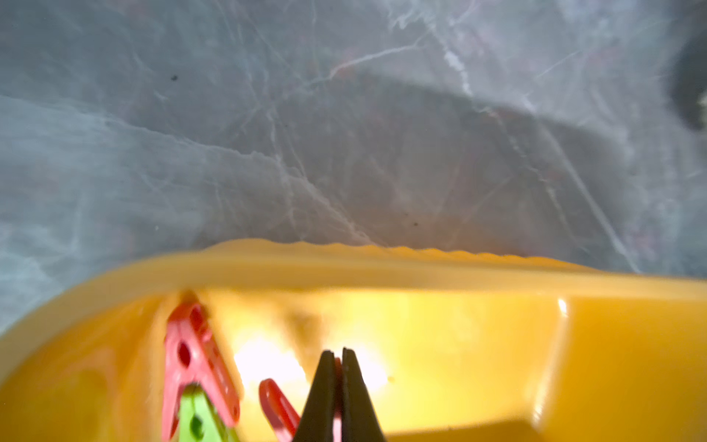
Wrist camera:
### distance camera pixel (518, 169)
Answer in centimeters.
13.4

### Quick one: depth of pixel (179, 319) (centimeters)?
9.8

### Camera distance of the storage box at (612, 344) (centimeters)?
13.0

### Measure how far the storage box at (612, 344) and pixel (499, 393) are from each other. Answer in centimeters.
6.4

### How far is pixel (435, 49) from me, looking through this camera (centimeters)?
11.5

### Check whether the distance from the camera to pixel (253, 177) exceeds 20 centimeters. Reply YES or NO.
NO

